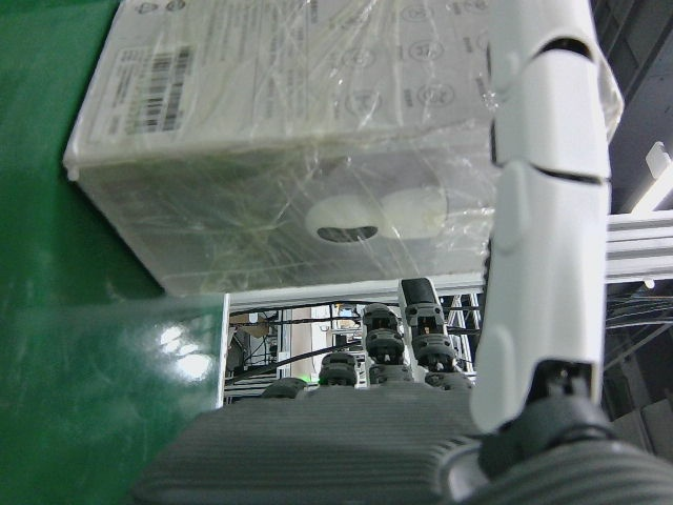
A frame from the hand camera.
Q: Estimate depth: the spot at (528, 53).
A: Roughly 7.2 centimetres
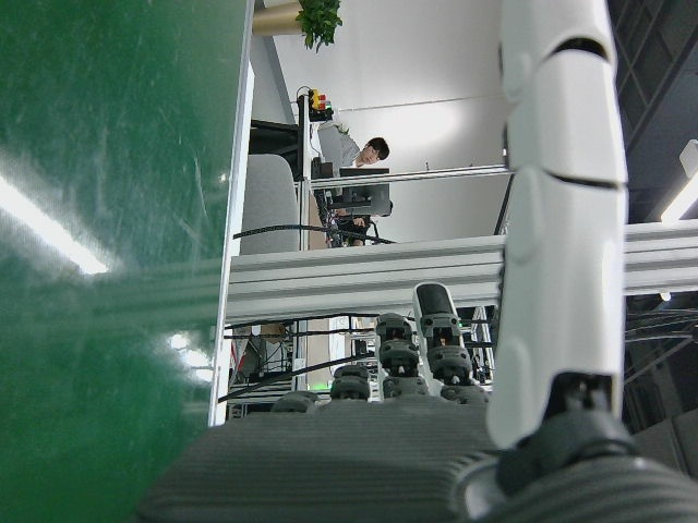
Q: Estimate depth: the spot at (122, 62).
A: Roughly 21.5 centimetres
